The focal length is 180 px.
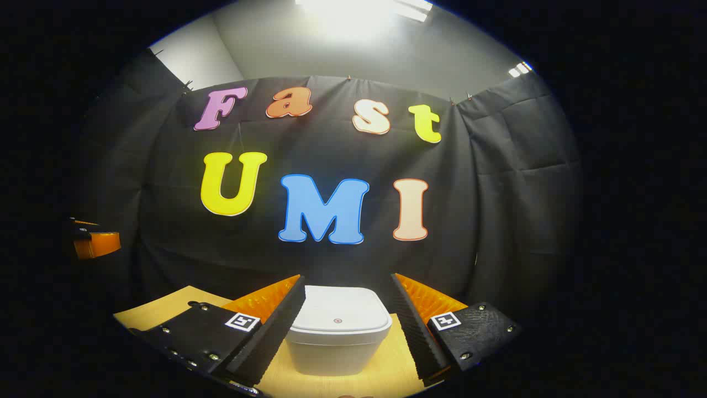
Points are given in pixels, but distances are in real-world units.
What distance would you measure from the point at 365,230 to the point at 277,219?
33.8 centimetres

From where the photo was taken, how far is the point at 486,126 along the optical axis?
2.148ft

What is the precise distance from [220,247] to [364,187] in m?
0.641

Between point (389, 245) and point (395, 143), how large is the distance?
0.507m

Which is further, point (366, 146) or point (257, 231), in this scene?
point (366, 146)

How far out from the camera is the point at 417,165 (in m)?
0.745

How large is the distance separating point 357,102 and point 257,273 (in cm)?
95.6

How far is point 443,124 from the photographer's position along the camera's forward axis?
0.787 meters

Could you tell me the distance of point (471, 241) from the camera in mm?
705

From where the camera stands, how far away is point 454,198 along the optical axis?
73.7cm

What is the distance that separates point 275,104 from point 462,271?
4.214 feet

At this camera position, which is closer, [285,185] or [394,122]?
[285,185]

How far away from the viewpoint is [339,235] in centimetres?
64.2

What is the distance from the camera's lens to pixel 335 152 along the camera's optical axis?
67.3 cm

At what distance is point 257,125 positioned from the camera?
58.1 cm

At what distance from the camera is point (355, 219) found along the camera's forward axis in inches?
25.98

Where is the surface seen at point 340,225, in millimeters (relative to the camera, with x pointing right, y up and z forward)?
(-38, -94, 645)

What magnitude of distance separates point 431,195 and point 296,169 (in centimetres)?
59.1

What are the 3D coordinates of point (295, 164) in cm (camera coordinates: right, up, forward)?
(-21.1, 16.7, 63.2)

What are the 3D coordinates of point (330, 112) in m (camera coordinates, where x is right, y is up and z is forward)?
(-0.091, 0.460, 0.686)

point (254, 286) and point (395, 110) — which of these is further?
point (395, 110)
